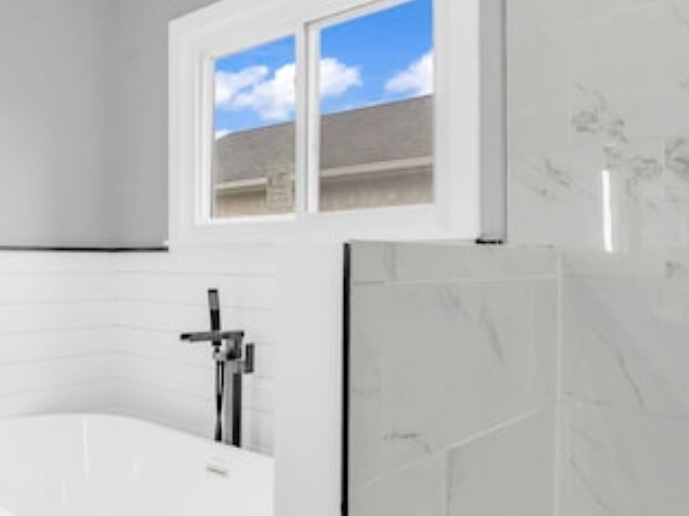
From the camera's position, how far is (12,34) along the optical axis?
8.57 ft

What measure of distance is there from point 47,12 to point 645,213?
8.14ft

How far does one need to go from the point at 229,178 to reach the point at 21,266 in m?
0.95

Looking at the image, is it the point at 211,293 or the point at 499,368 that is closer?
the point at 499,368

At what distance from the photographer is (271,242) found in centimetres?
248

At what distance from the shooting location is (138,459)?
2.47m

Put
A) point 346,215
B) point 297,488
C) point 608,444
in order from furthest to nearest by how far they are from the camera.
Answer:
1. point 346,215
2. point 608,444
3. point 297,488

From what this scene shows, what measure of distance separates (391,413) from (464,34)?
127cm

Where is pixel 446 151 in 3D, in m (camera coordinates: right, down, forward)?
(0.28, -0.31, 1.98)

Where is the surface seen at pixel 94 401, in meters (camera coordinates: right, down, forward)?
(-1.14, 0.65, 2.88)

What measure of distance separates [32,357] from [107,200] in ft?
2.61

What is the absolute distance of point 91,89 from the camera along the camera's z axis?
2.93m

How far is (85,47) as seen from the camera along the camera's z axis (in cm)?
290

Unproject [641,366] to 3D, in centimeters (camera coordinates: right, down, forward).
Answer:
(64, 24, 154)

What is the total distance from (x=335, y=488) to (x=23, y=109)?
243 cm

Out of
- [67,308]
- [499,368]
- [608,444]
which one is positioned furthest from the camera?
[67,308]

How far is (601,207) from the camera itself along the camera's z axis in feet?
5.30

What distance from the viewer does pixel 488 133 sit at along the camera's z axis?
1.86 meters

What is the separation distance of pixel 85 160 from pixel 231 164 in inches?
28.2

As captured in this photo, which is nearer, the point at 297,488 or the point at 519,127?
the point at 297,488

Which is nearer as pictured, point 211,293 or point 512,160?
point 512,160

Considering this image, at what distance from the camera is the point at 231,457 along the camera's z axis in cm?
224

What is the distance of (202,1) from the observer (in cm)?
265
